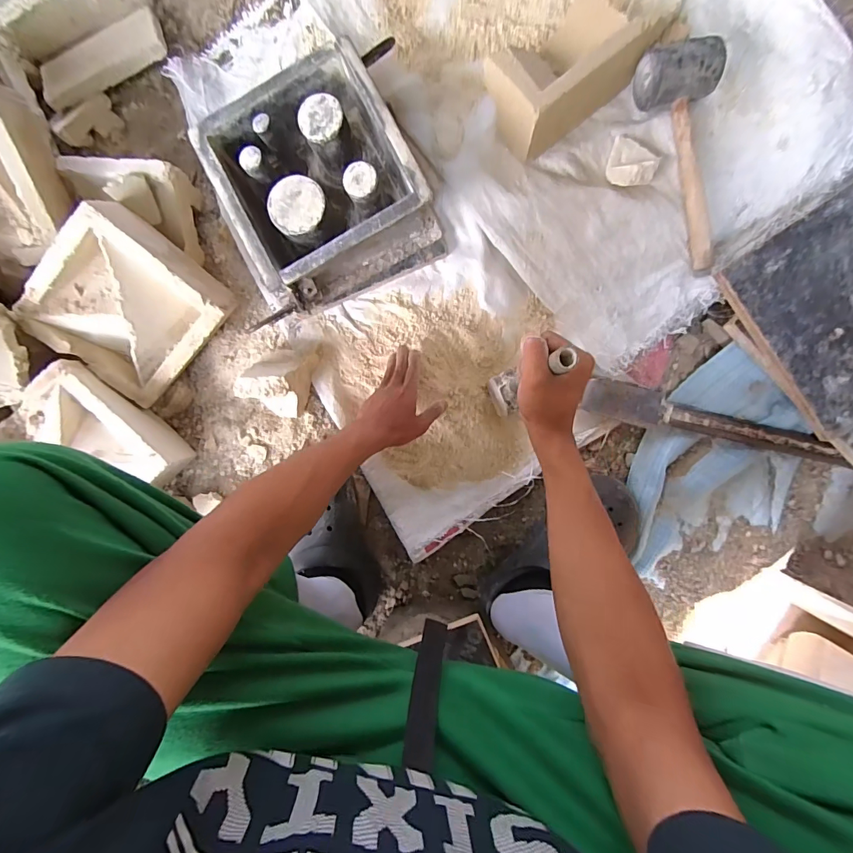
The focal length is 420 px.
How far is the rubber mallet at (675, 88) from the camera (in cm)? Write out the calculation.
Opposite edges: (713, 35), (698, 275)
True span ≈ 32.9 cm
Span in pixels = √((713 − 698)² + (275 − 35)²) = 240 px
Distance = focal length × true span / span in pixels = 420 × 32.9 / 240 = 57.6 cm
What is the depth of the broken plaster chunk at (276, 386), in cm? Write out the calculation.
Opposite edges: (234, 383), (311, 383)
True span ≈ 11.5 cm
Span in pixels = 311 − 234 = 77 px
Distance = focal length × true span / span in pixels = 420 × 11.5 / 77 = 62.7 cm
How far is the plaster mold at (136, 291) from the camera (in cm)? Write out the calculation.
Opposite edges: (45, 251), (198, 353)
True span ≈ 26.5 cm
Span in pixels = √((198 − 45)² + (353 − 251)²) = 184 px
Distance = focal length × true span / span in pixels = 420 × 26.5 / 184 = 60.5 cm
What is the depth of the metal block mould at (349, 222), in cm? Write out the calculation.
Opposite edges: (272, 76), (364, 291)
True span ≈ 32.9 cm
Span in pixels = √((364 − 272)² + (291 − 76)²) = 234 px
Distance = focal length × true span / span in pixels = 420 × 32.9 / 234 = 59.1 cm
